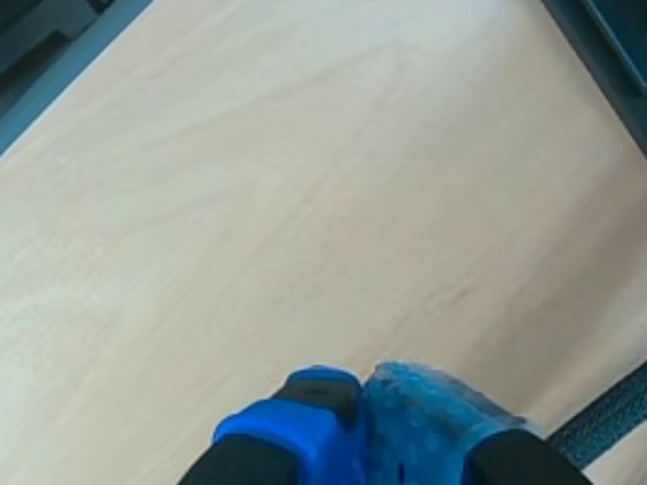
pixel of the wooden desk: (292, 184)
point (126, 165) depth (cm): 28.7
